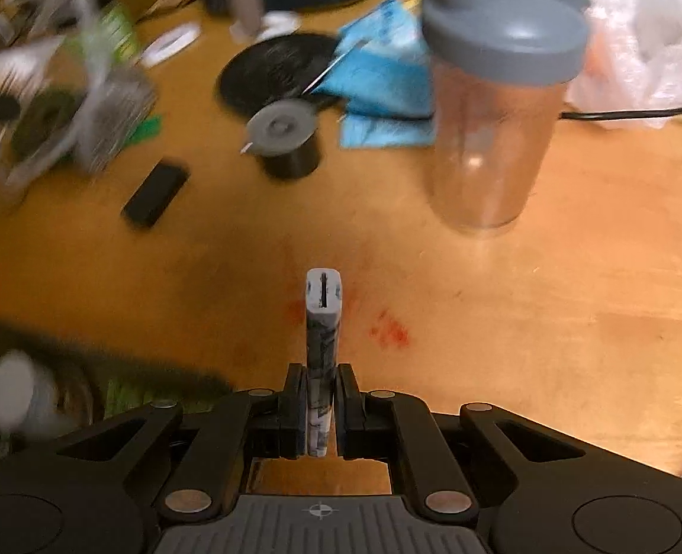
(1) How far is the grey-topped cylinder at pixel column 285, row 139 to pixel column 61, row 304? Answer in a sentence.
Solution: The distance of the grey-topped cylinder at pixel column 285, row 139 from pixel column 61, row 304 is about 230 mm.
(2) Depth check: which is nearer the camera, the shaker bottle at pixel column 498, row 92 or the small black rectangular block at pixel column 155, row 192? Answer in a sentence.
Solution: Between the shaker bottle at pixel column 498, row 92 and the small black rectangular block at pixel column 155, row 192, the lens is nearest to the shaker bottle.
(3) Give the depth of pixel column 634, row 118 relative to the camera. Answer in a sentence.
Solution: The camera sees pixel column 634, row 118 at a depth of 293 mm.
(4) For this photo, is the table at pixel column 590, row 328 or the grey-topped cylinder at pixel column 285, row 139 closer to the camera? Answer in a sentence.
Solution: When the table at pixel column 590, row 328 and the grey-topped cylinder at pixel column 285, row 139 are compared by distance to the camera, the closer is the table.
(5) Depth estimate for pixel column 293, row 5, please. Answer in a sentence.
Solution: Pixel column 293, row 5 sits 450 mm from the camera.
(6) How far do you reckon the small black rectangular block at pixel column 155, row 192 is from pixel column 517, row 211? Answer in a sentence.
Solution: The 3D distance between the small black rectangular block at pixel column 155, row 192 and pixel column 517, row 211 comes to 285 mm.
